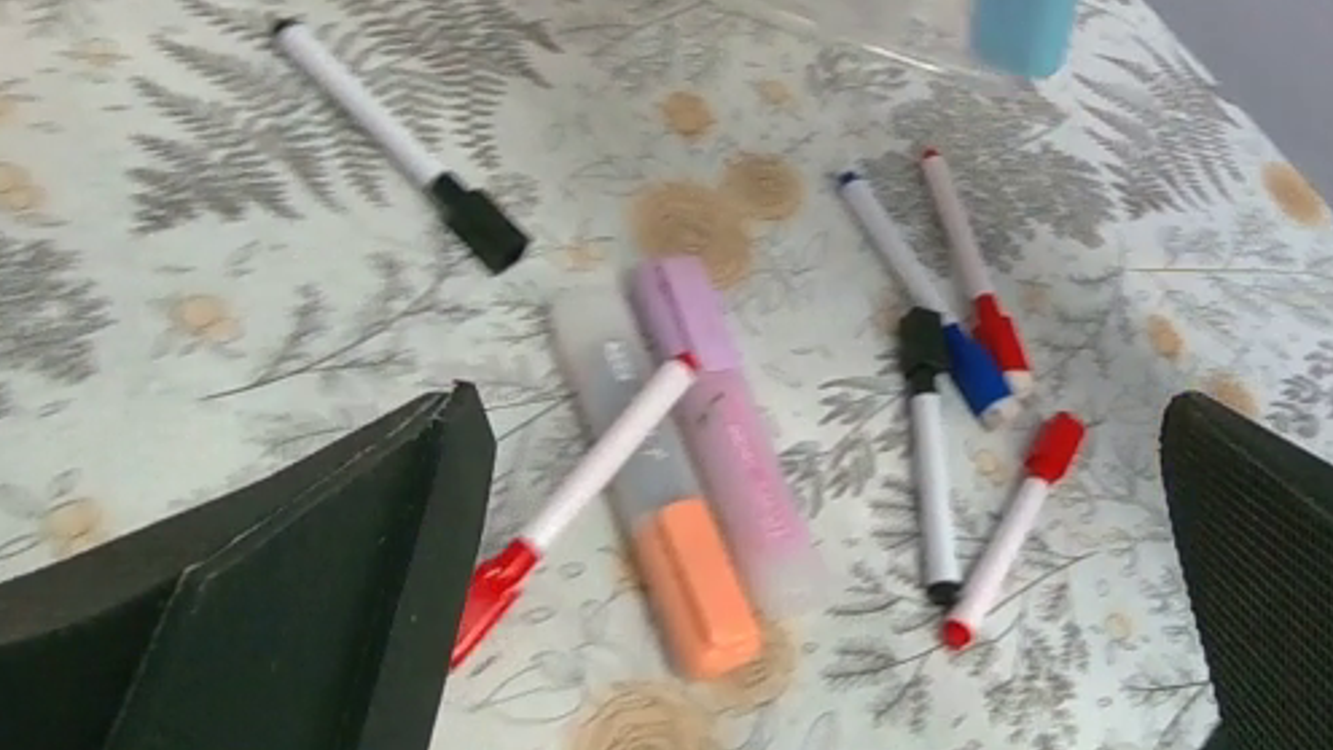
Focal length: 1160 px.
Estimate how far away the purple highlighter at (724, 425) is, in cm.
34.6
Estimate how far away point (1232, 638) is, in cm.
12.1
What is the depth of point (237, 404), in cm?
29.0
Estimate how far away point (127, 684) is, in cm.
7.3
